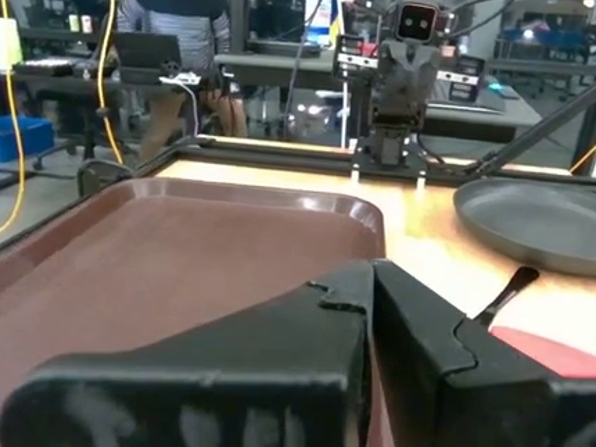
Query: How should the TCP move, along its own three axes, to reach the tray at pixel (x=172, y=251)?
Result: Left by 0.168 m, then down by 0.161 m, then forward by 0.340 m
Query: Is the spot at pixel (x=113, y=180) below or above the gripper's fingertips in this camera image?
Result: Above
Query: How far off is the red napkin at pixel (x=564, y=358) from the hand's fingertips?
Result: 0.313 m
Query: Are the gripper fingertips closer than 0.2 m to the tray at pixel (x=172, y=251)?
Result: No
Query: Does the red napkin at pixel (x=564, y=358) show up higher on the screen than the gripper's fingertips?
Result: No
